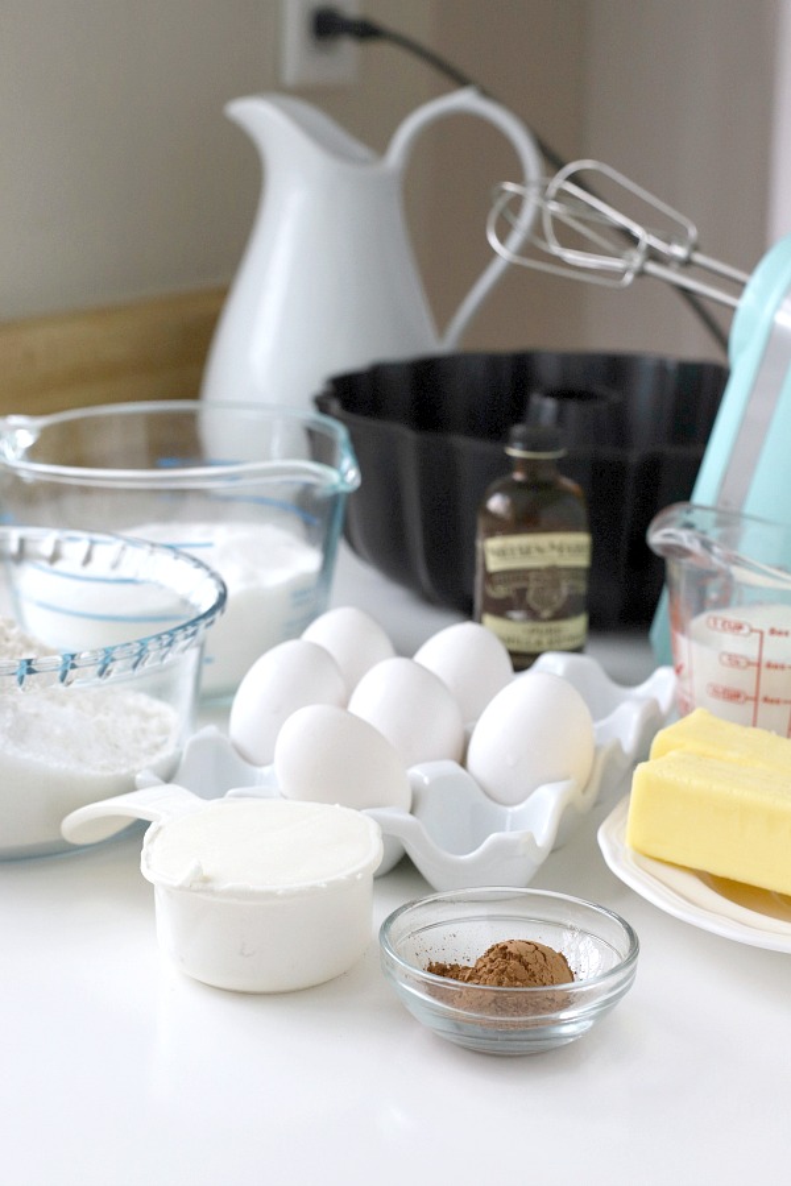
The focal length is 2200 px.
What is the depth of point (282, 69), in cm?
152.6
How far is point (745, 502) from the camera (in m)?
1.037
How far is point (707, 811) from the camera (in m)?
0.851
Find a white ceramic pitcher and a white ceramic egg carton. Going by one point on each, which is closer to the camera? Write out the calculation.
White ceramic pitcher: at (336, 253), depth ≈ 130.7 cm
White ceramic egg carton: at (458, 803), depth ≈ 91.1 cm
Depths: 91.1 < 130.7
Closer: white ceramic egg carton
